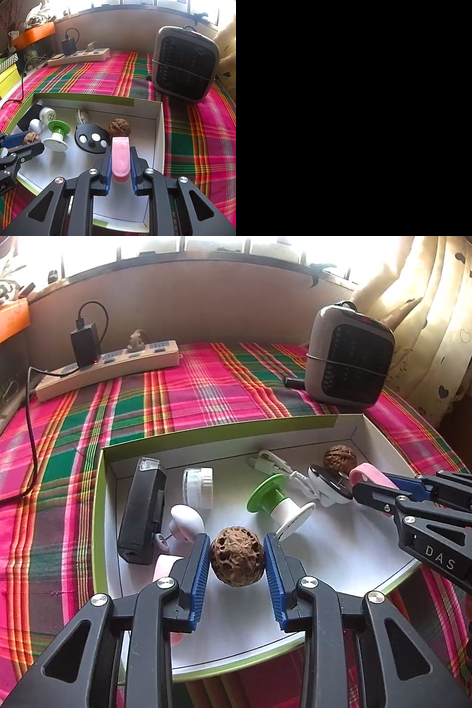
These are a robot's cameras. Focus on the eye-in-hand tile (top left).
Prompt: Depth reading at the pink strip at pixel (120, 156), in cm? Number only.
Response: 10.1

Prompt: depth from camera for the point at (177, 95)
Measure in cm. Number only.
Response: 18.5

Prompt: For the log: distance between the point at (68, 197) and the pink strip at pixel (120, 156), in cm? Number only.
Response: 6.1

